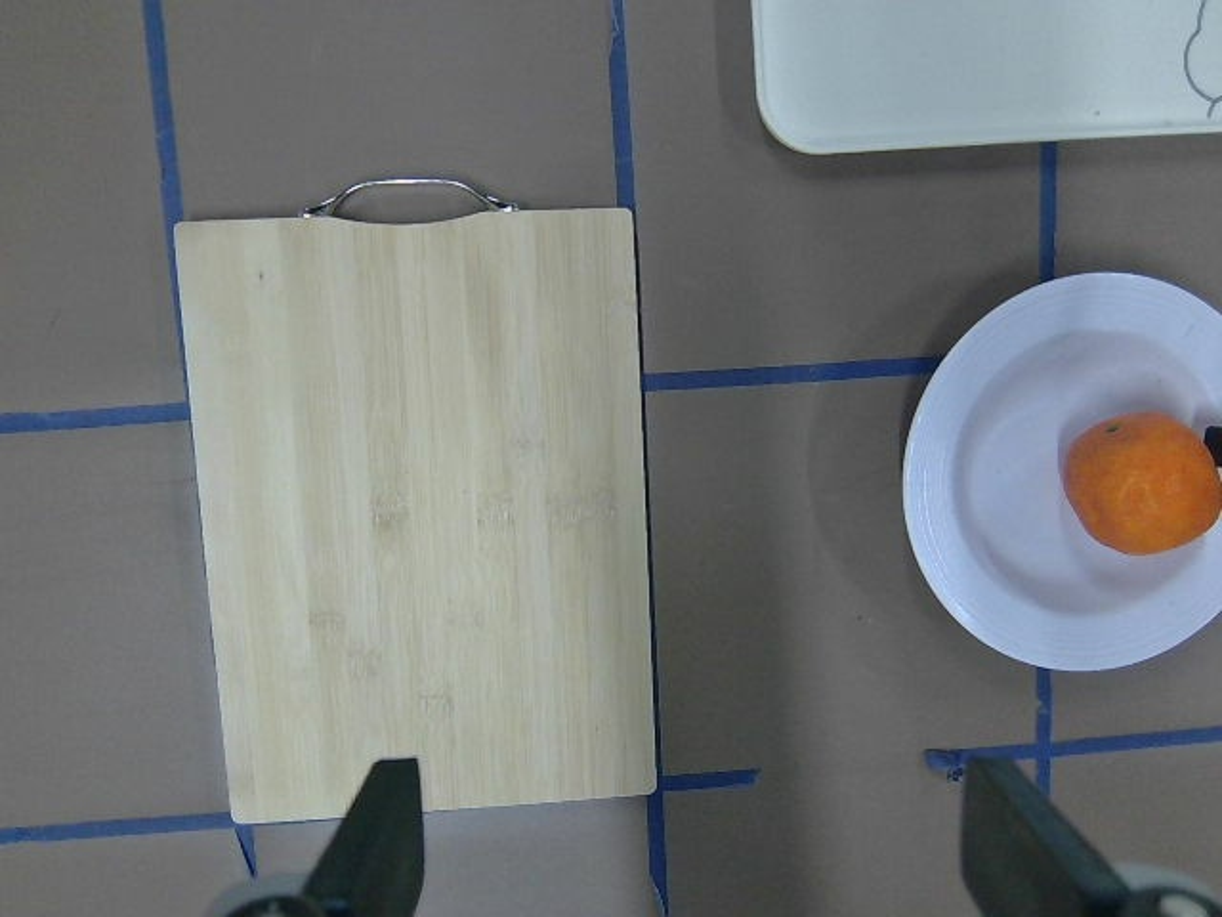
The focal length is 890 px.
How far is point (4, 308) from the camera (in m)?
0.472
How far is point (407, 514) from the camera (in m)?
0.488
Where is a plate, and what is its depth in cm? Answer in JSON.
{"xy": [1083, 348], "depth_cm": 49.9}
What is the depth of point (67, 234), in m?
0.470
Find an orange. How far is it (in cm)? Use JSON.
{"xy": [1142, 486], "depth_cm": 46.5}
